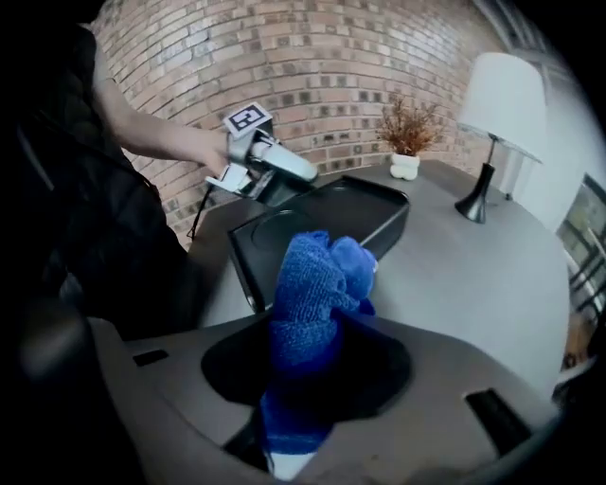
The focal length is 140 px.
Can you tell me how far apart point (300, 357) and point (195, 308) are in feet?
0.739

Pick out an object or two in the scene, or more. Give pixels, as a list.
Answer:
- blue cloth (317, 285)

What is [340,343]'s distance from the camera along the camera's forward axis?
0.245 ft

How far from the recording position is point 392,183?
0.400 metres

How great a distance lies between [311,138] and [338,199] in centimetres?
48.2

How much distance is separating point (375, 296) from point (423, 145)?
17.93 inches

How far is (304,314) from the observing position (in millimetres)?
74

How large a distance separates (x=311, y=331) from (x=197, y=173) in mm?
703

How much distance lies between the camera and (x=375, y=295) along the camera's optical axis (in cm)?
17.1

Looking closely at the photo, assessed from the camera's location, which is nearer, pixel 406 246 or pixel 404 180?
pixel 406 246

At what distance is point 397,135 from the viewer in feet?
1.085

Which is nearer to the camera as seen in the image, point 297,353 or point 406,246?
point 297,353

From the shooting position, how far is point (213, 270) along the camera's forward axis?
251 millimetres

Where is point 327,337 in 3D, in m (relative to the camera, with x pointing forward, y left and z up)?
(0.072, -0.014, -0.056)

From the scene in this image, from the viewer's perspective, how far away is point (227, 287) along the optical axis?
218 mm

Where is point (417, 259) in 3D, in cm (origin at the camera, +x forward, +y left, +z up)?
(19.4, -18.4, -3.1)

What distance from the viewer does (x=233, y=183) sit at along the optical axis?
200 millimetres

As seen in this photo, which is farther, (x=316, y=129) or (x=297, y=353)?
(x=316, y=129)
